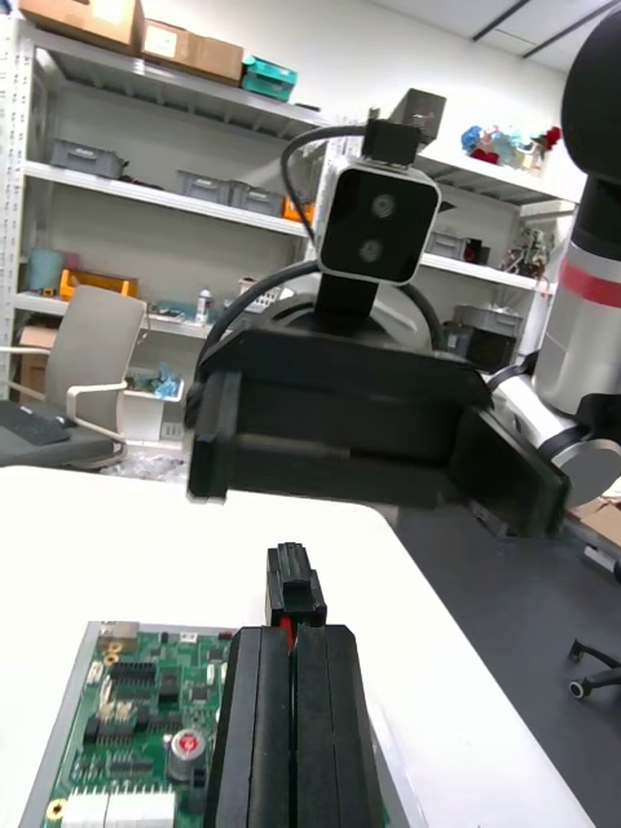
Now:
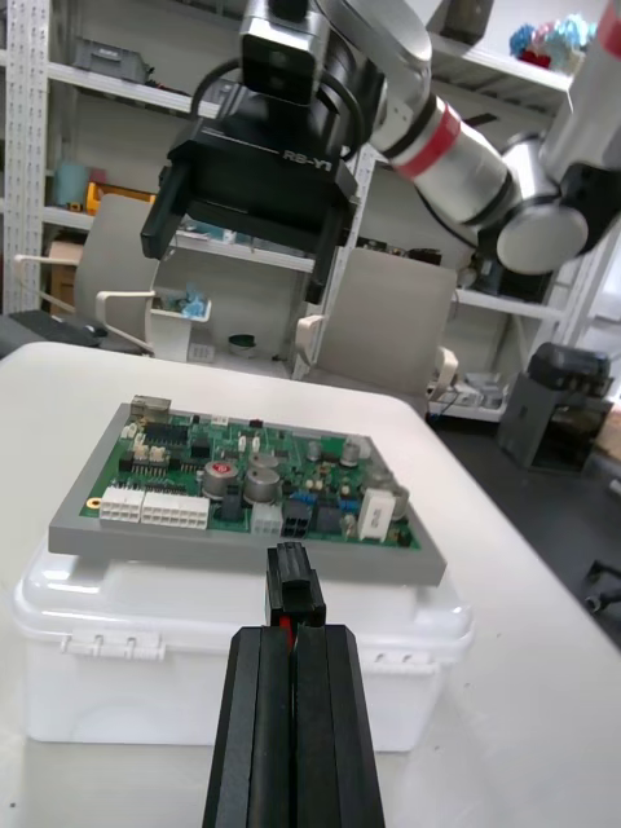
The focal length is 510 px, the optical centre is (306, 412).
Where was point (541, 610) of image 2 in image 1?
[521, 785]
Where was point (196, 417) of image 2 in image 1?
[164, 634]
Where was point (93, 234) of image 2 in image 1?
[66, 325]
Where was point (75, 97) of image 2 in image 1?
[51, 189]
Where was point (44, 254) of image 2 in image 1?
[15, 339]
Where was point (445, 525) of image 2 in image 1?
[421, 677]
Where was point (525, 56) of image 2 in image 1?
[476, 153]
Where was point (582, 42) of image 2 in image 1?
[526, 142]
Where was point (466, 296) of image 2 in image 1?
hidden
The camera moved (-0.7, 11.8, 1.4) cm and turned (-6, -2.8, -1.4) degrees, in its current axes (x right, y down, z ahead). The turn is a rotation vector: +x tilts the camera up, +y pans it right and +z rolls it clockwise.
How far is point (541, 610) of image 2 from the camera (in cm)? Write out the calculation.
In image 1: (521, 785)
Lens distortion: too large to triangulate
Estimated depth ≈ 49.1 cm
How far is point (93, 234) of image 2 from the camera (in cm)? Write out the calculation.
In image 1: (66, 325)
Lens distortion: small
Without the rotation = (66, 325) rotated by (6, 2.8, 1.4) degrees = (93, 266)
Parallax in y = 266 - 234 = 32 px
Pixels from centre = 266 - 412 = -146 px
Depth = (focal length * move down - pixels from centre * move ahead) / parallax = (510 * 11.8 - (-146) * 1.4) / 32 = (6018 - (-204.4)) / 32 = 6222.4 / 32 = 194.4 cm
